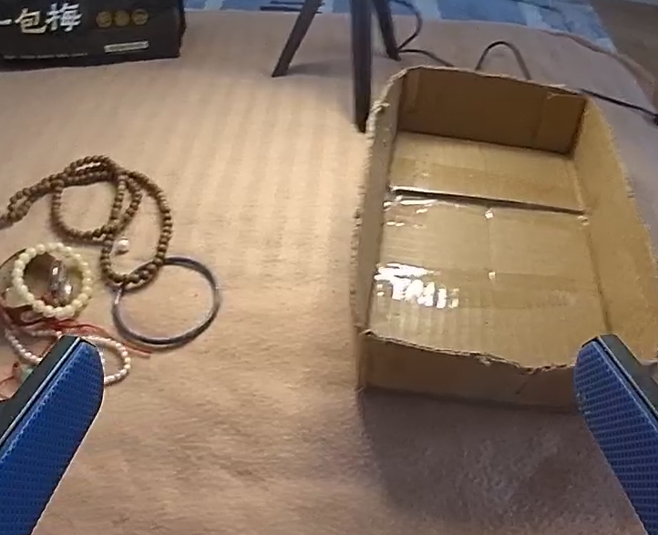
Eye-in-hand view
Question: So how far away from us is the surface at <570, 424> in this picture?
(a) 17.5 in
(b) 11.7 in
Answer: (b)

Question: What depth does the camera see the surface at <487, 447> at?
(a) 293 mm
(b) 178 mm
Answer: (a)

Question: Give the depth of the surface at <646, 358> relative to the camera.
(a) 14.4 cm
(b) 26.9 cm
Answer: (b)

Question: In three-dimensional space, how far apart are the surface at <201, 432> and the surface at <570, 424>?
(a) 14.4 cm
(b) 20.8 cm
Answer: (b)

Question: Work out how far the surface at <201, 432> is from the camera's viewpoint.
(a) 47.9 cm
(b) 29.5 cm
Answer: (b)

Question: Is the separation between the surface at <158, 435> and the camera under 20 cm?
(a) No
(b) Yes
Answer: (a)

